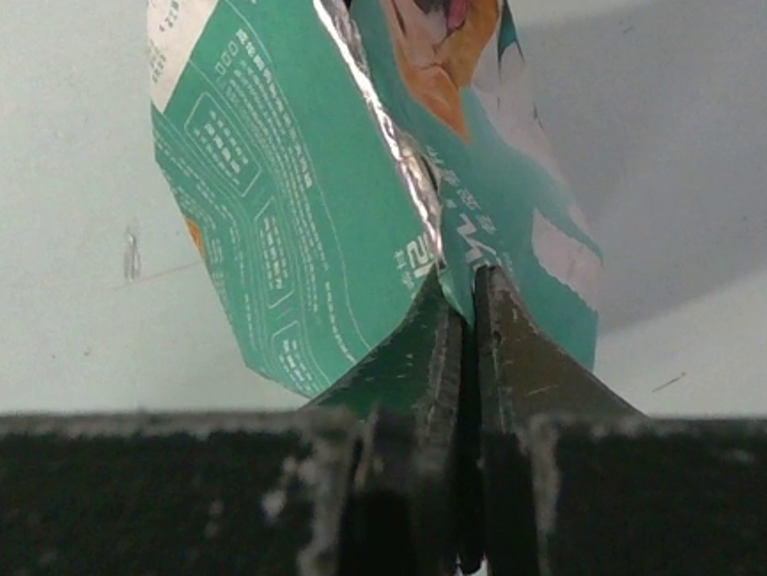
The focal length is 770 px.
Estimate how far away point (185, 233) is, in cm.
45.7
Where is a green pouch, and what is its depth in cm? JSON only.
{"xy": [355, 153], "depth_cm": 18.0}
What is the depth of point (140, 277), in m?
0.448
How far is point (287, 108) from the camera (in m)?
0.200
